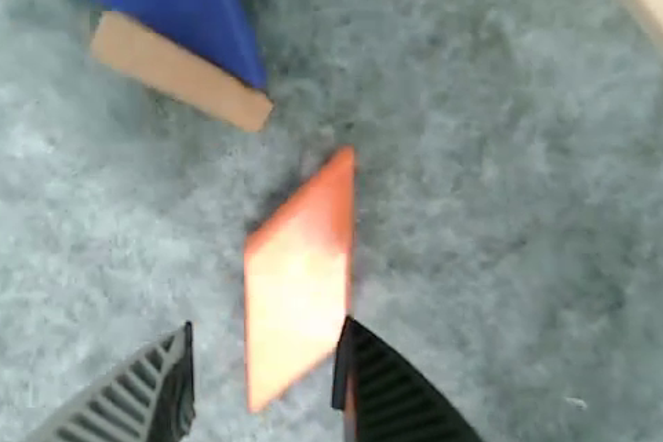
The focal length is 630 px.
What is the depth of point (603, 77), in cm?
14.0
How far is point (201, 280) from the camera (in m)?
0.16
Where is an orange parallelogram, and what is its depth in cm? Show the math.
Position in the image: (301, 278)
Endpoints: (244, 279), (352, 279)
Apparent size = 352 − 244 = 108 px
True size ≈ 2.6 cm
Distance from the camera = focal length × true size ÷ apparent size = 630 × 2.6 ÷ 108 = 15.2 cm
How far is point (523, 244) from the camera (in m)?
0.15
